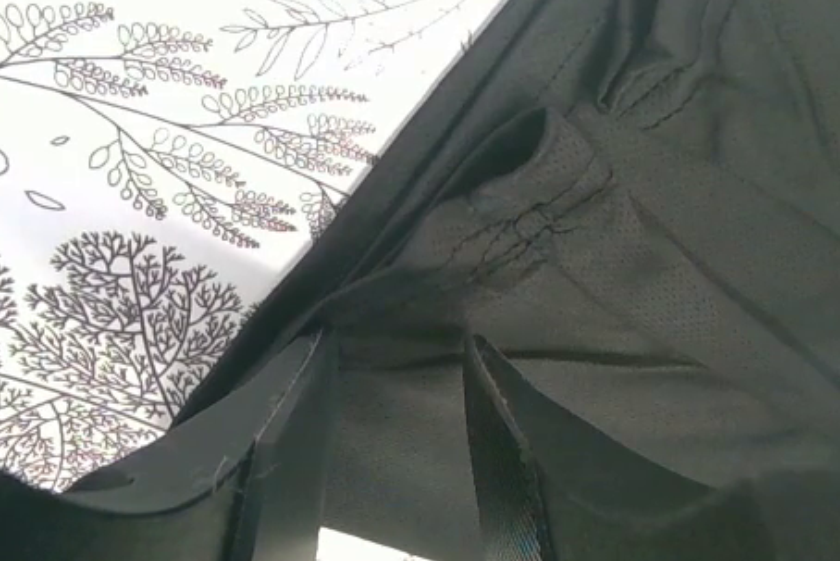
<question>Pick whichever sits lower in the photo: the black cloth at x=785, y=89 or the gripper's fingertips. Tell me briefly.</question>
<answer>In the photo, the gripper's fingertips appear lower than the black cloth at x=785, y=89.</answer>
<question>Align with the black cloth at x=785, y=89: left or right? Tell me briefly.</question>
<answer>The black cloth at x=785, y=89 lies to the gripper's right.</answer>
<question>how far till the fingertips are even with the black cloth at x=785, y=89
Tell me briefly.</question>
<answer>The approach depth from the fingertips to the black cloth at x=785, y=89 is about 3.6 cm.</answer>
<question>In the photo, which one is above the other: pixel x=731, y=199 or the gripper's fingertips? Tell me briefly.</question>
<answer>Pixel x=731, y=199 appears above the gripper's fingertips in the photo.</answer>
